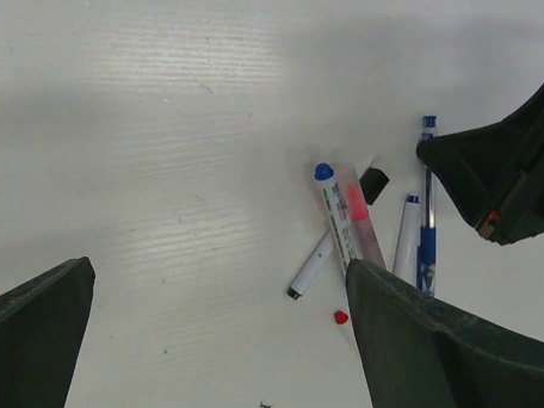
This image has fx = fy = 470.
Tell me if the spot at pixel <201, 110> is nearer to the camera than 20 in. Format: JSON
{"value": true}
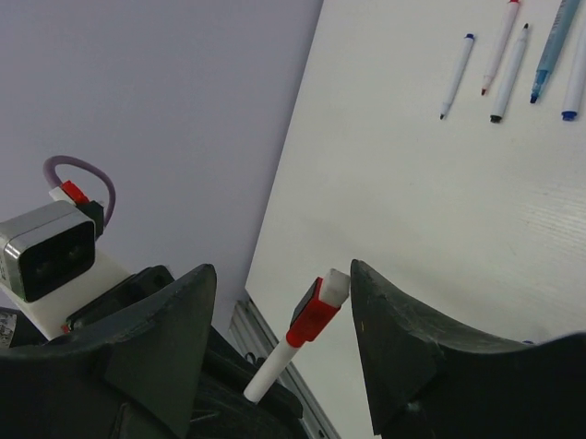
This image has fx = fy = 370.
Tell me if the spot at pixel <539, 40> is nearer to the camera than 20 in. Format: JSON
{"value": true}
